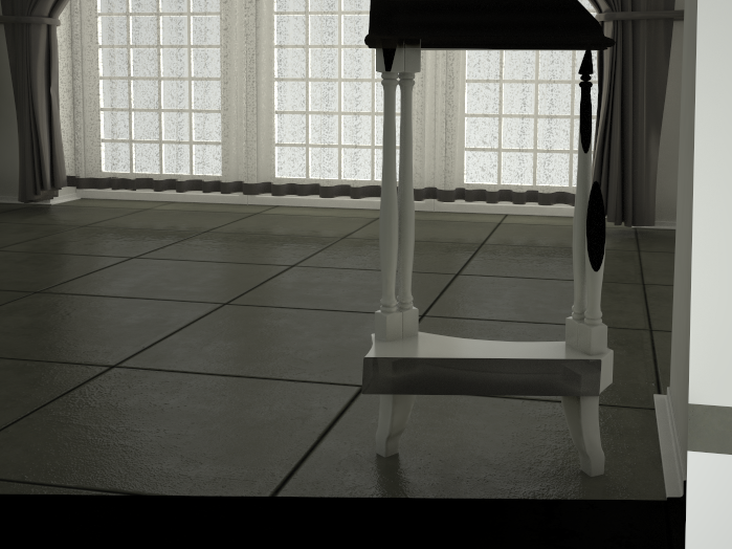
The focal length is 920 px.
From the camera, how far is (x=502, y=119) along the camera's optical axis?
13.6 ft

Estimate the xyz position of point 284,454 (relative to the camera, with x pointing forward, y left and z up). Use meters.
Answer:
(1.65, 0.14, -0.31)

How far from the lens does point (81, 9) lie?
4578mm

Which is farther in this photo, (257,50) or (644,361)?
(257,50)

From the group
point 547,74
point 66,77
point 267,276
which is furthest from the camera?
point 66,77

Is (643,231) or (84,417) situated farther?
(643,231)

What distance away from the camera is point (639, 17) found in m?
3.69

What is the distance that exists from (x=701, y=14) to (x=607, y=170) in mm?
2149

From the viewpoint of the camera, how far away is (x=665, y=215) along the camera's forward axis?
4.12m

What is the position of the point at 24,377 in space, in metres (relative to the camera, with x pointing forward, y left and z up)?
(2.08, 0.74, -0.22)

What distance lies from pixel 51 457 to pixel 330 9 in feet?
9.88

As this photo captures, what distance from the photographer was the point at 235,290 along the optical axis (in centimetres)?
291

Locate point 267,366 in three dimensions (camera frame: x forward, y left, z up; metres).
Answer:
(2.15, 0.22, -0.21)

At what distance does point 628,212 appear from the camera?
388cm

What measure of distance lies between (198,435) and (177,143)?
302cm

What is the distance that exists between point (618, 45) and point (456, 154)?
90cm

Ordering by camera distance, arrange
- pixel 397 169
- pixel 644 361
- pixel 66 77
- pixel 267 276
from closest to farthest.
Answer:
pixel 644 361 < pixel 267 276 < pixel 397 169 < pixel 66 77

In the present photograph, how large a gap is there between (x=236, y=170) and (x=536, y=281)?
6.71ft

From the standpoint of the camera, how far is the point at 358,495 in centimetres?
149

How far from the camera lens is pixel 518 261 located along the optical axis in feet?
11.0

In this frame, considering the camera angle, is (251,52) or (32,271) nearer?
(32,271)

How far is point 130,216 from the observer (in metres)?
4.48

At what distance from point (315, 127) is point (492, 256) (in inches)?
54.3
